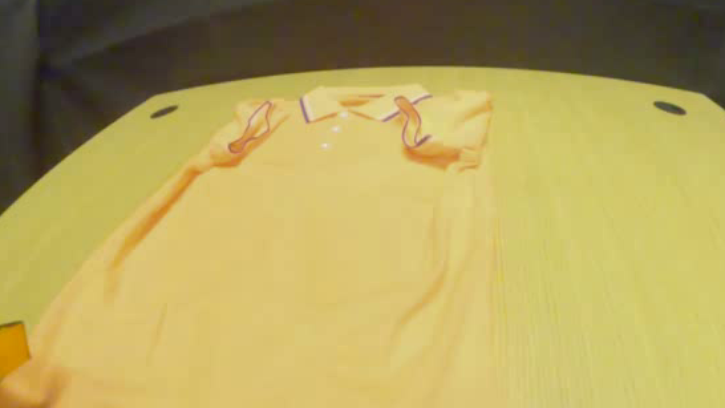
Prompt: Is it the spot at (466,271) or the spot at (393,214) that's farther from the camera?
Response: The spot at (393,214)

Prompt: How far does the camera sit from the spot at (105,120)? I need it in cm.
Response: 90.8 cm

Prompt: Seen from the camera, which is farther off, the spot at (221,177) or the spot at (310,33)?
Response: The spot at (310,33)

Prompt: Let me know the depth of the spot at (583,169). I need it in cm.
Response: 34.9 cm

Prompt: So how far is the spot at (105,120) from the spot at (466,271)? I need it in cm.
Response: 102.1 cm

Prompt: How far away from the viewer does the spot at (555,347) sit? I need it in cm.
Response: 19.2 cm

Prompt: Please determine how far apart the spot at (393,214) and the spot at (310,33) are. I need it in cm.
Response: 55.1 cm

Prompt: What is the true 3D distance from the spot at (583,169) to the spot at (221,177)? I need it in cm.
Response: 34.4 cm

